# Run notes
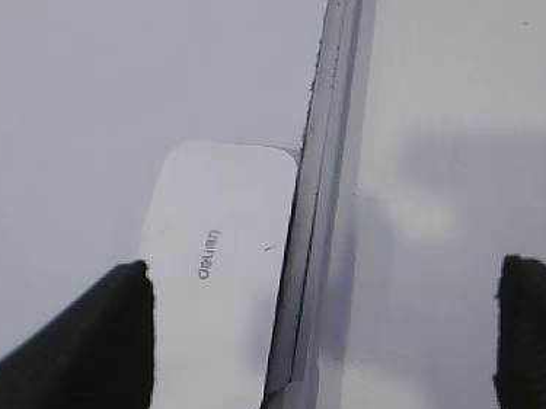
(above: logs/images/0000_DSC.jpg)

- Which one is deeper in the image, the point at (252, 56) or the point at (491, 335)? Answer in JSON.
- {"result": "point at (252, 56)"}
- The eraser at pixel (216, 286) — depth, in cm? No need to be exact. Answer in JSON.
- {"result_cm": 29}
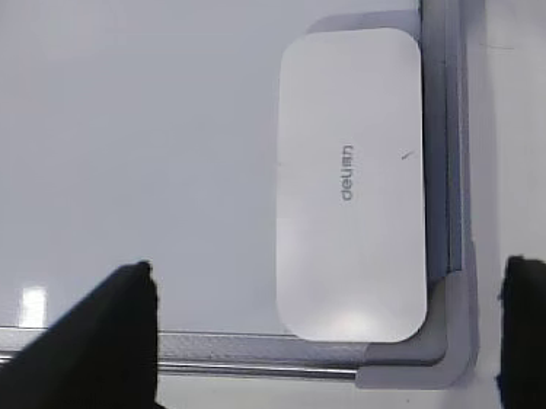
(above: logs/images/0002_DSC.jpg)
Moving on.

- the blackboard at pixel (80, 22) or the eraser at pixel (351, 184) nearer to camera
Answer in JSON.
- {"result": "eraser"}
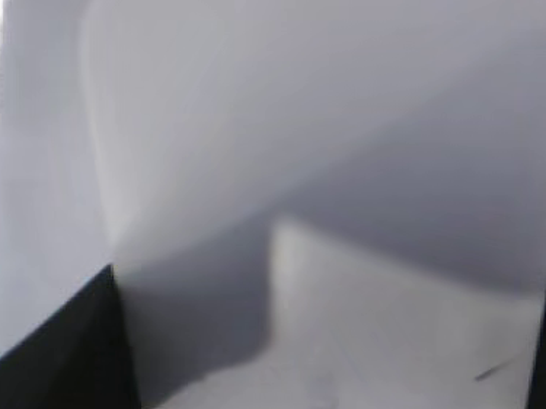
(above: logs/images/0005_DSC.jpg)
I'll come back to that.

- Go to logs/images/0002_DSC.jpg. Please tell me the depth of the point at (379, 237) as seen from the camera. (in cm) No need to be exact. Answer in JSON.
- {"result_cm": 28}
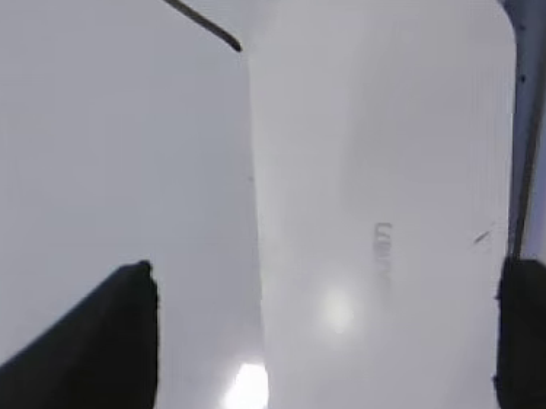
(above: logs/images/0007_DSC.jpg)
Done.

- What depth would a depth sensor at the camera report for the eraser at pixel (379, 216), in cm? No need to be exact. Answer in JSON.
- {"result_cm": 18}
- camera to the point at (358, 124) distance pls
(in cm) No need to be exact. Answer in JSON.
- {"result_cm": 17}
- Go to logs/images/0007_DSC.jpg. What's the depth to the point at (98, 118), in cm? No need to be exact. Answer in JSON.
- {"result_cm": 21}
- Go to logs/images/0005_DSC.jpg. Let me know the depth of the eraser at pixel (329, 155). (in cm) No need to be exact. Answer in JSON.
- {"result_cm": 10}
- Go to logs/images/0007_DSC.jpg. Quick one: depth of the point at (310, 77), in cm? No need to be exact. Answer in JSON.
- {"result_cm": 17}
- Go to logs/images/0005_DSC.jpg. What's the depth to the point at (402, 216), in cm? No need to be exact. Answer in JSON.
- {"result_cm": 10}
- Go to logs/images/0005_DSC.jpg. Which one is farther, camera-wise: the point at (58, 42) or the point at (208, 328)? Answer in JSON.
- {"result": "point at (58, 42)"}
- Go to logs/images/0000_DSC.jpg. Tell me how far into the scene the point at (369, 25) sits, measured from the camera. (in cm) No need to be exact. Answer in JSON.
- {"result_cm": 43}
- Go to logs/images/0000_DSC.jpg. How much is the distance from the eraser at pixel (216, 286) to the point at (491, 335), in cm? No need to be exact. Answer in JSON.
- {"result_cm": 13}
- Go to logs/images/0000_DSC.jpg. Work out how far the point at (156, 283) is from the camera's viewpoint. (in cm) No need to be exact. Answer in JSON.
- {"result_cm": 29}
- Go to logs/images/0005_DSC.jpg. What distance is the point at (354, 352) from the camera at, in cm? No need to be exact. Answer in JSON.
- {"result_cm": 11}
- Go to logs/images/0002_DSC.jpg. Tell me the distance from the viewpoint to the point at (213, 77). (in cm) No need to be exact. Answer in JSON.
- {"result_cm": 35}
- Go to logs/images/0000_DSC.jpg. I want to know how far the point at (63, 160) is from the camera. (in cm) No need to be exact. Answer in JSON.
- {"result_cm": 37}
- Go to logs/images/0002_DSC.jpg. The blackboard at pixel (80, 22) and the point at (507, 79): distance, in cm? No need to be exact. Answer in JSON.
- {"result_cm": 22}
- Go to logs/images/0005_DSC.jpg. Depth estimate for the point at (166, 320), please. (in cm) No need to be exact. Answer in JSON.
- {"result_cm": 11}
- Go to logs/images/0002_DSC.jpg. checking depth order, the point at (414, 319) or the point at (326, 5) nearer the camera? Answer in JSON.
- {"result": "point at (414, 319)"}
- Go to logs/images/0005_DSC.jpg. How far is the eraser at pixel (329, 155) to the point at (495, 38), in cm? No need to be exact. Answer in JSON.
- {"result_cm": 3}
